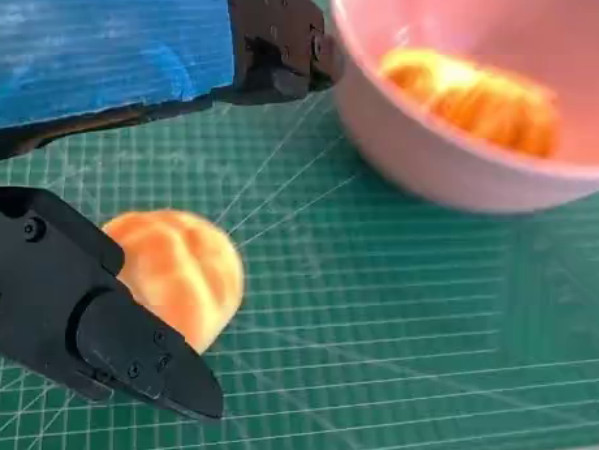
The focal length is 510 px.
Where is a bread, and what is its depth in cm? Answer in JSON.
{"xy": [504, 108], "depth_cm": 26.2}
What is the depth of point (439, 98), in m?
0.26
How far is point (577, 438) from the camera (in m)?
0.24
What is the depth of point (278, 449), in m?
0.22
